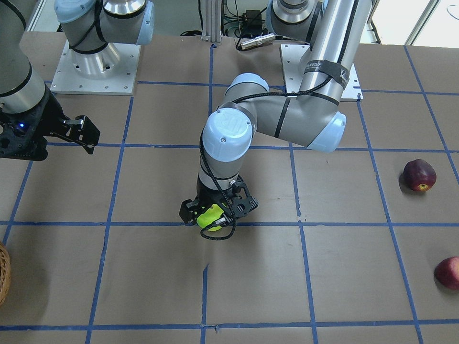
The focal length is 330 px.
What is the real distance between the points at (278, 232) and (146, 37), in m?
0.648
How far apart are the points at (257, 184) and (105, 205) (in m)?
0.406
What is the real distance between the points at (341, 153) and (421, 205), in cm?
25.5
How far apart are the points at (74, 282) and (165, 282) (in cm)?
20.7
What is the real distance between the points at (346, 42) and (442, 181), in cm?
60.7
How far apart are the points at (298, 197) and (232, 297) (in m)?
0.316
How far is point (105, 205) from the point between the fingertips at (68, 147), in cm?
25.6
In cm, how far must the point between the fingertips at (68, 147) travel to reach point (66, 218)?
27.3
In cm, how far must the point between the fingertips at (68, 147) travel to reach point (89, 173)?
27.4
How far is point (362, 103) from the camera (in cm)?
108.5
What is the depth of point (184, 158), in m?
0.946
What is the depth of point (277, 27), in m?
0.982
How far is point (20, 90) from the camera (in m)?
0.444
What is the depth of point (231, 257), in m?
0.812
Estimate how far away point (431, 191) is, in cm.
92.9
